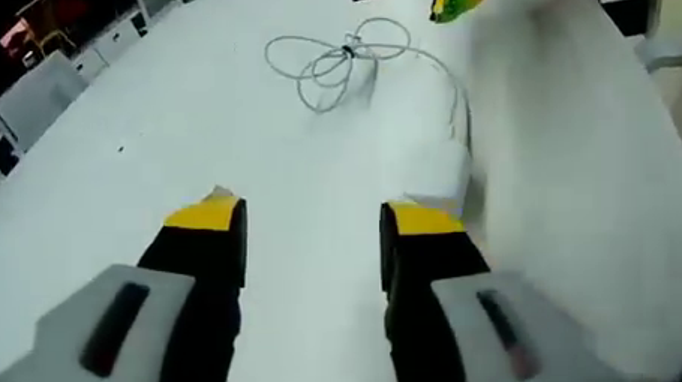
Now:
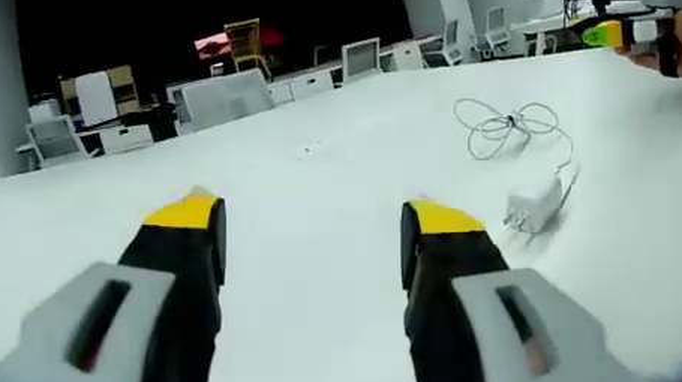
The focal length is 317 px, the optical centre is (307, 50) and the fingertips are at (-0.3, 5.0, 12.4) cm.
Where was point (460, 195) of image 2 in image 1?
[316, 166]
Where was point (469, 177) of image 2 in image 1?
[314, 139]
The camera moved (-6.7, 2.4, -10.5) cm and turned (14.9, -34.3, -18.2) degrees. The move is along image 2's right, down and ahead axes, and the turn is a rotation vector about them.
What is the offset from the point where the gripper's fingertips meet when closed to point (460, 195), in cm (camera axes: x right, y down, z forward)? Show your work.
In image 1: (316, 166)
Lens distortion: too large to triangulate
Estimated depth ≈ 26.7 cm
Right of the camera ≈ 15.4 cm
Down from the camera ≈ 14.5 cm
From the fingertips = (right, down, depth) − fingertips = (15.4, 14.5, 26.7) − (-0.3, 5.0, 12.4) = (15.7, 9.5, 14.3) cm
Would the fingertips close on that exact spot? no
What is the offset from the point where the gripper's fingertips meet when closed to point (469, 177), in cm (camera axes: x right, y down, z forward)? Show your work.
In image 1: (314, 139)
Lens distortion: too large to triangulate
Estimated depth ≈ 29.5 cm
Right of the camera ≈ 17.9 cm
Down from the camera ≈ 13.9 cm
From the fingertips = (right, down, depth) − fingertips = (17.9, 13.9, 29.5) − (-0.3, 5.0, 12.4) = (18.2, 8.9, 17.1) cm
Would the fingertips close on that exact spot? no
